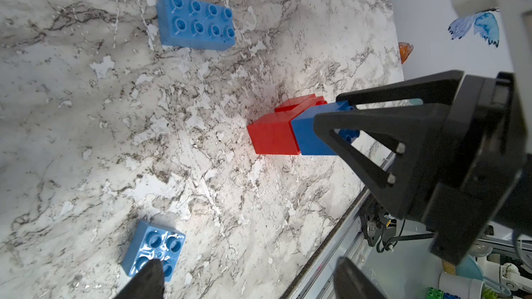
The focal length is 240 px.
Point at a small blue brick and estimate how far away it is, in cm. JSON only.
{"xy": [194, 23], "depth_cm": 18.5}
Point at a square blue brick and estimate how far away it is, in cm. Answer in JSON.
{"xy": [313, 148], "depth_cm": 18.7}
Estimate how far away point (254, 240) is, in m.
0.256
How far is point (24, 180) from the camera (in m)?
0.140
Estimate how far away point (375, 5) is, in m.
0.483
